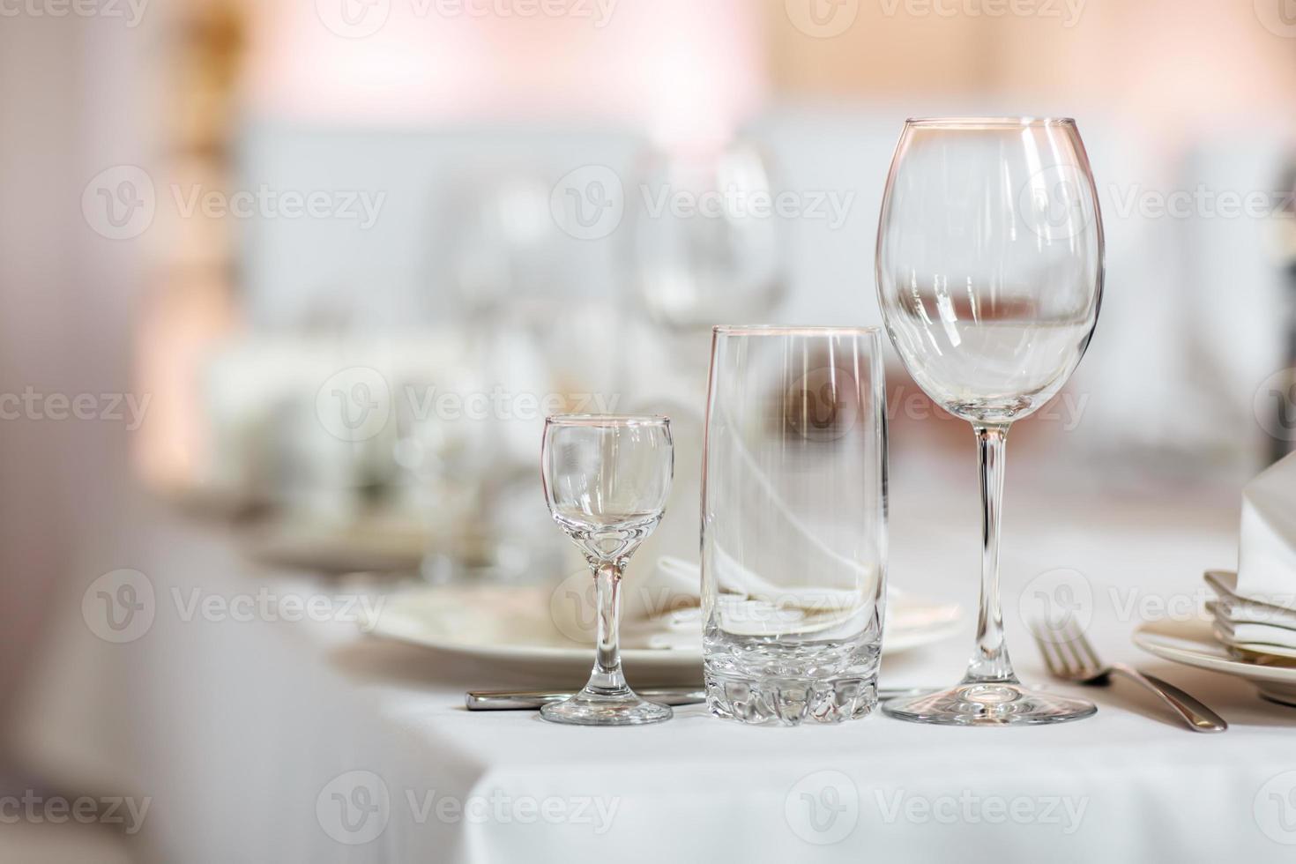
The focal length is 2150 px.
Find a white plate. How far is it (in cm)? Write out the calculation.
Position in the image: (559, 654)
Endpoints: (361, 623), (953, 634)
Size in the image = √((953 − 361)² + (634 − 623)²) = 592 px
Real size ≈ 25.4 cm
Depth = focal length × real size / size in the image = 2150 × 25.4 / 592 = 92.2 cm
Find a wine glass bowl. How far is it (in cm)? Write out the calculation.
Position in the image: (990, 325)
Endpoints: (990, 118), (990, 725)
Size in the image = 725 − 118 = 607 px
Real size ≈ 22.2 cm
Depth = focal length × real size / size in the image = 2150 × 22.2 / 607 = 78.6 cm
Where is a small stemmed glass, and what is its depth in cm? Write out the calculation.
Position in the image: (606, 532)
Endpoints: (606, 723), (608, 414)
Size in the image = √((608 − 606)² + (723 − 414)²) = 309 px
Real size ≈ 11.4 cm
Depth = focal length × real size / size in the image = 2150 × 11.4 / 309 = 79.3 cm
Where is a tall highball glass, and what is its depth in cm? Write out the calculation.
Position in the image: (792, 525)
Endpoints: (788, 723), (796, 331)
Size in the image = √((796 − 788)² + (723 − 331)²) = 392 px
Real size ≈ 14.1 cm
Depth = focal length × real size / size in the image = 2150 × 14.1 / 392 = 77.3 cm
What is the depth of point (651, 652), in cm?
85.9
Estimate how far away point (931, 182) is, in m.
0.787
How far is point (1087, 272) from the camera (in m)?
0.787
